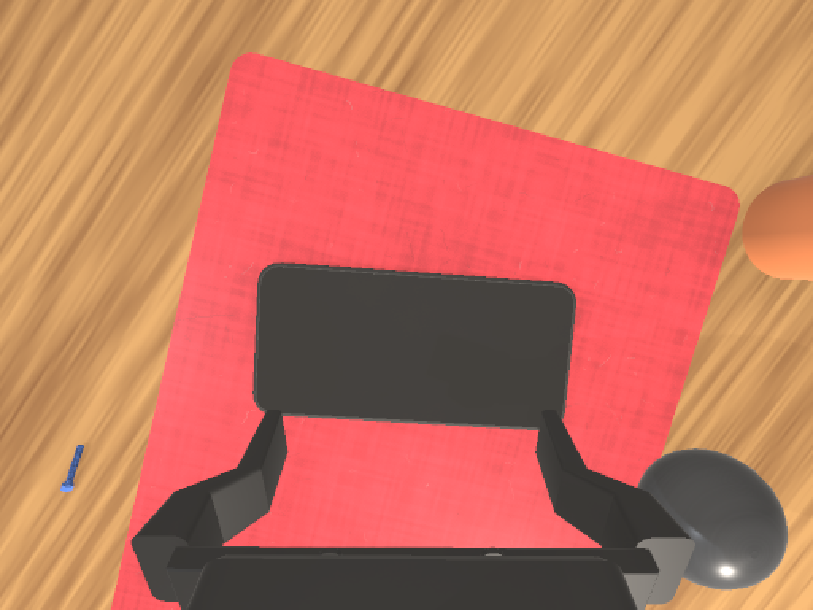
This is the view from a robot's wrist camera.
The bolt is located 17.9 centimetres from the end effector's fingertips.
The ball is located 13.3 centimetres from the end effector's fingertips.
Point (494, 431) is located 9.5 centimetres from the end effector's fingertips.
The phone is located 7.2 centimetres from the end effector's fingertips.
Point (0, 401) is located 20.6 centimetres from the end effector's fingertips.
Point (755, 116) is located 21.9 centimetres from the end effector's fingertips.
